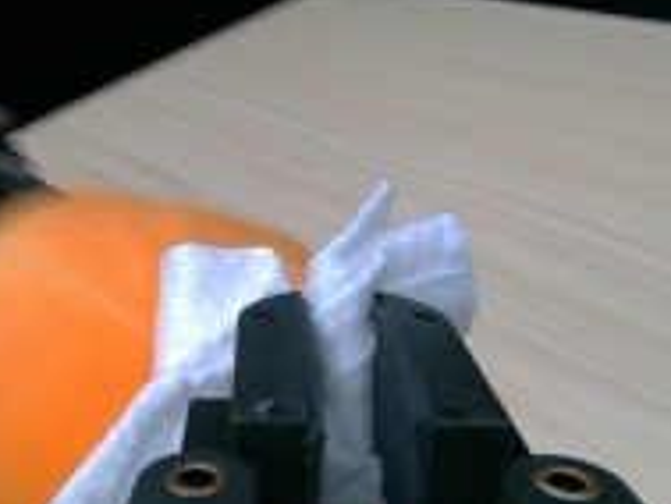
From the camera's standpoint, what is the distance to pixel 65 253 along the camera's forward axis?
127 mm

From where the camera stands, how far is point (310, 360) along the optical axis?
8.6cm

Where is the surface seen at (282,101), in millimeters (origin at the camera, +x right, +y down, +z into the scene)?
(-37, -102, 528)

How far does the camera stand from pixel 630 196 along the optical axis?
0.38 meters

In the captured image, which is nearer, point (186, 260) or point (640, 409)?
point (186, 260)

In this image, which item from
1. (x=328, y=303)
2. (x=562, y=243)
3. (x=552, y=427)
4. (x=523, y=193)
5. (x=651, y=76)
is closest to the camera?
(x=328, y=303)

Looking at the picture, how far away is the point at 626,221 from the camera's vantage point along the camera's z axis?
369 mm

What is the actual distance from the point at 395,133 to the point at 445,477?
407mm

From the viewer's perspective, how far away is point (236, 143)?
48.6 centimetres

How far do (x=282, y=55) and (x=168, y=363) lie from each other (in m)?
0.52

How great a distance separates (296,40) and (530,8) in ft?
0.58

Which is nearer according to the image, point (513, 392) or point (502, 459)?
point (502, 459)

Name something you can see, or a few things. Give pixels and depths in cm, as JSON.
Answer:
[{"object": "white wipe", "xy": [218, 314], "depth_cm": 11.0}]

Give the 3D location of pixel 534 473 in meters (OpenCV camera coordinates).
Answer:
(0.017, 0.019, 0.068)

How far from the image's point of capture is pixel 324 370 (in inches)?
3.84

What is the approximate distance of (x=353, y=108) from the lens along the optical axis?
505mm

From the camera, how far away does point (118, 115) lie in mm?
550

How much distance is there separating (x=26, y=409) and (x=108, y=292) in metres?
0.02
